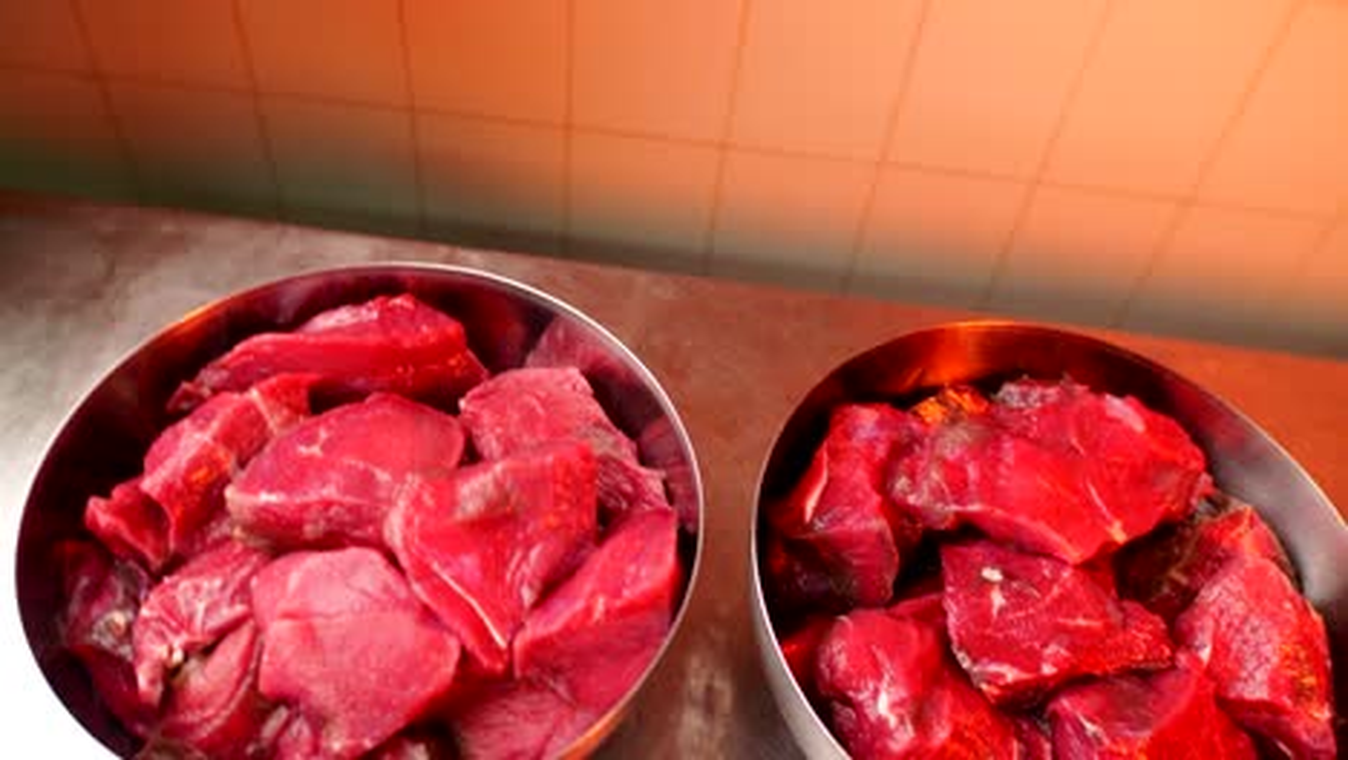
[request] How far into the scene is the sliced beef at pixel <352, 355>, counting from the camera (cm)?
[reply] around 62.1 cm
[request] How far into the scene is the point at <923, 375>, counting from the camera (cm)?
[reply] around 66.9 cm
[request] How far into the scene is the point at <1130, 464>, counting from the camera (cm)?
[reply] around 61.3 cm
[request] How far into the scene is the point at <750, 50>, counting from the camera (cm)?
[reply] around 71.6 cm
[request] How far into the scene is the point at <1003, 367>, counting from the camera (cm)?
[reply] around 67.8 cm
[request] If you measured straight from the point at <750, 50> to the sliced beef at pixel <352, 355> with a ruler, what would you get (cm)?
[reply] around 25.9 cm
